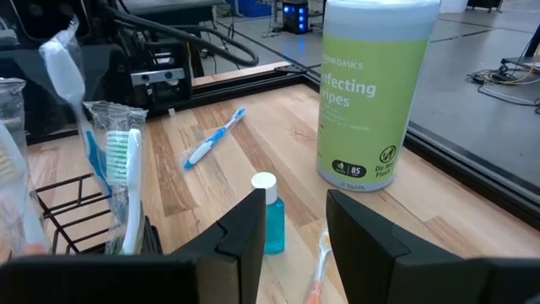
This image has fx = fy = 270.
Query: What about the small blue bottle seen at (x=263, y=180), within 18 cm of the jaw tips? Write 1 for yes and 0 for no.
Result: 1
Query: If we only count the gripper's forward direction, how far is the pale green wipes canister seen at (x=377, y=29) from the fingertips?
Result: Roughly 16.7 cm.
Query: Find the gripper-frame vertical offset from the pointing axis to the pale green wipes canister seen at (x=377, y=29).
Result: 7.3 cm up.
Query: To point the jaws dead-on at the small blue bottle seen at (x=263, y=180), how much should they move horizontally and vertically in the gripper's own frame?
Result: 1.6 cm left, 5.0 cm down.
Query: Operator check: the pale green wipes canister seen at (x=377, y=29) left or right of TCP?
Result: Right.
